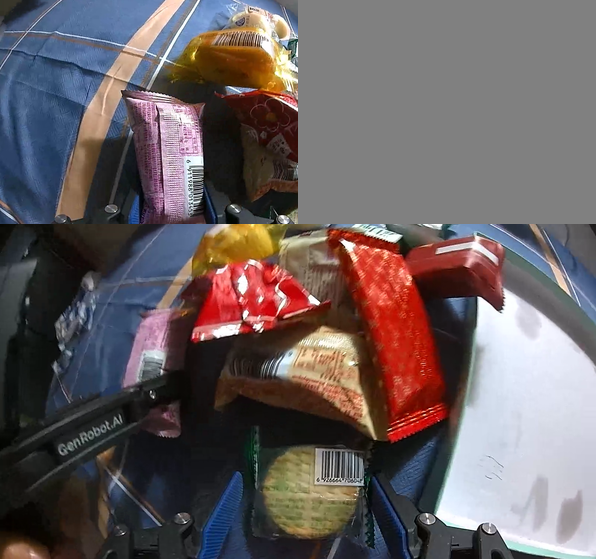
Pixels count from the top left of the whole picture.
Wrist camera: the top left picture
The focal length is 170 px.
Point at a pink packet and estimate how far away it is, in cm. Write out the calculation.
Location: (168, 154)
Edge pixels: (137, 164), (203, 162)
Size in the image = √((203 − 137)² + (164 − 162)²) = 66 px
True size ≈ 3.9 cm
Distance = focal length × true size / size in the image = 170 × 3.9 / 66 = 10.0 cm
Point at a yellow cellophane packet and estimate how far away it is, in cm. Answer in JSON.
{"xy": [234, 63], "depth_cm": 11.4}
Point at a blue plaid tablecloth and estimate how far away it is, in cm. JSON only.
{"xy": [42, 99], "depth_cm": 13.3}
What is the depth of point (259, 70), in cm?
10.4
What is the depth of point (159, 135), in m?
0.094
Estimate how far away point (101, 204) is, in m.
0.117
